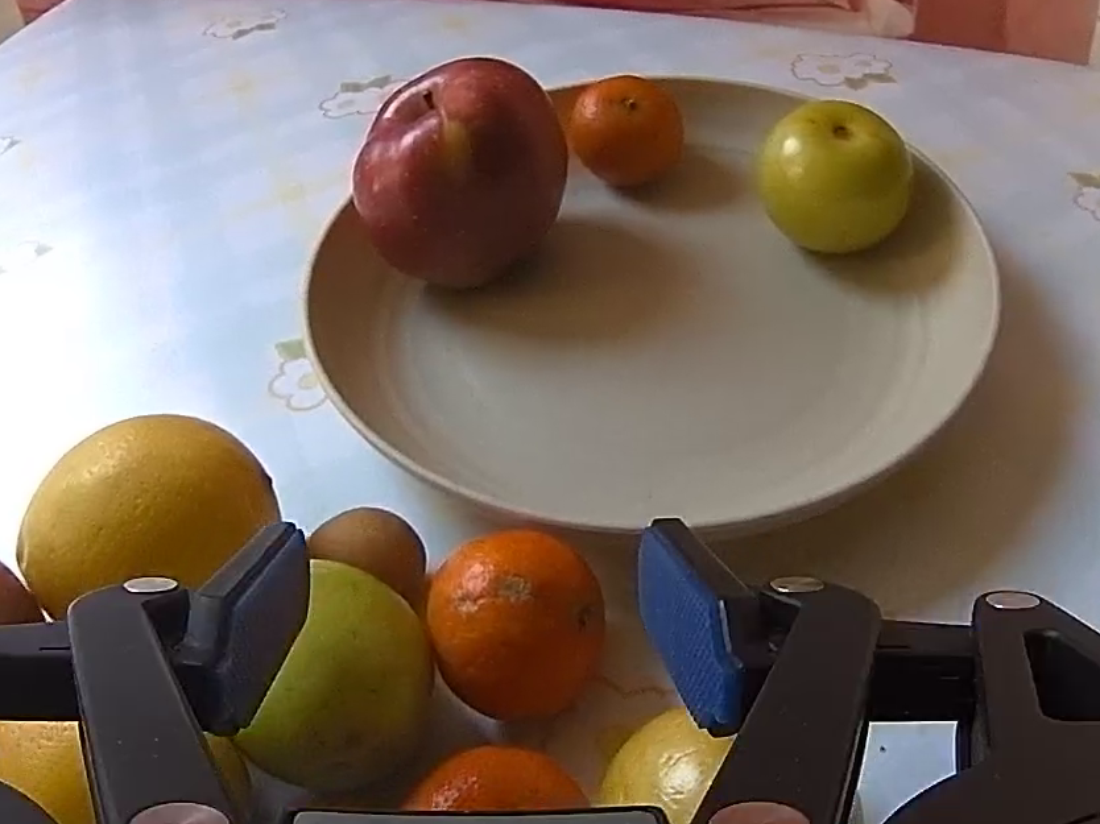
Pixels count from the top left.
In the camera image, which one lacks the other on its right side: the red apple @ x=460, y=186 or the green apple @ x=834, y=176? The green apple.
Looking from the camera, where would a wedge on the red apple @ x=460, y=186 stop it from drifting sideways into the green apple @ x=834, y=176, right or left? Right.
